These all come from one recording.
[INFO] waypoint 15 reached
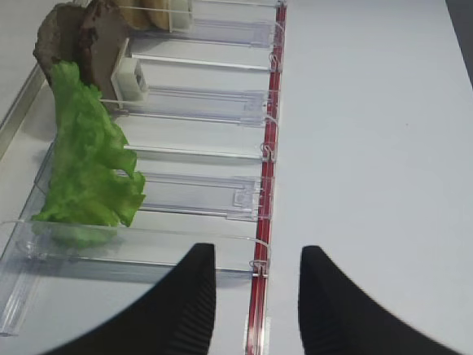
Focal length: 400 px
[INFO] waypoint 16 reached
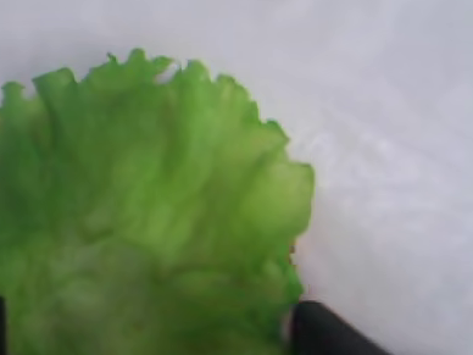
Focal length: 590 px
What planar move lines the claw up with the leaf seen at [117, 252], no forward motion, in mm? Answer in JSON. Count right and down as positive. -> {"right_mm": -9, "down_mm": -2}
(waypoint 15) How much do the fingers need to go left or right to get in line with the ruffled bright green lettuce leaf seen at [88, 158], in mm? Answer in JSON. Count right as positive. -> {"right_mm": -111}
